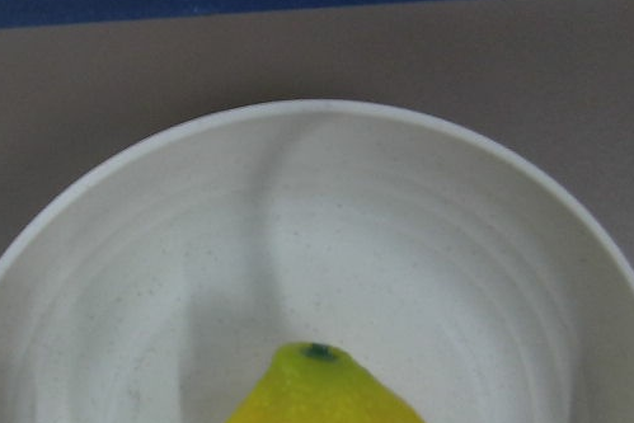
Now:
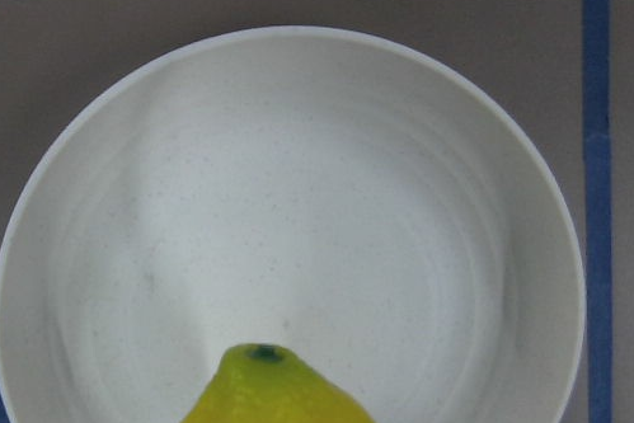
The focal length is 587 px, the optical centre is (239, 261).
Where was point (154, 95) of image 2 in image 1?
[148, 178]
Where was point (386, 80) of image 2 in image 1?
[436, 166]
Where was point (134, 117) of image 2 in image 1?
[122, 203]
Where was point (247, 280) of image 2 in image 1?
hidden
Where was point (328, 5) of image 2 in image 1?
[363, 71]
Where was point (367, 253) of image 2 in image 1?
[404, 369]
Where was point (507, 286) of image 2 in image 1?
[575, 414]
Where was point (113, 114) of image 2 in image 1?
[96, 201]
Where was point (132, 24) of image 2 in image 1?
[125, 88]
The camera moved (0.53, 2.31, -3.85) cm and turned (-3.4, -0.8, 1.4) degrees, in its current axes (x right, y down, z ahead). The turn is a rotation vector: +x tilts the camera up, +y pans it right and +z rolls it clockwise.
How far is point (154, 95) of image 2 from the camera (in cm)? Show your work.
In image 1: (148, 178)
Lens distortion: small
Without the rotation = (148, 178) rotated by (3.4, 0.8, -1.4) degrees = (153, 145)
Parallax in y = 145 − 95 = 50 px
Pixels from centre = 145 − 261 = -116 px
Depth = (focal length × move down − pixels from centre × move ahead) / parallax = (587 × 2.31 − (-116) × (-3.85)) / 50 = (1355.97 − 446.6) / 50 = 909.37 / 50 = 18.2 cm
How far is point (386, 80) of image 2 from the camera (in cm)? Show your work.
In image 1: (436, 166)
Lens distortion: small
Without the rotation = (436, 166) rotated by (3.4, 0.8, -1.4) degrees = (445, 124)
Parallax in x = 445 − 386 = 59 px
Pixels from centre = 445 − 239 = 206 px
Depth = (focal length × move right − pixels from centre × move ahead) / parallax = (587 × 0.53 − 206 × (-3.85)) / 59 = (311.11 − (-793.1)) / 59 = 1104.21 / 59 = 18.7 cm
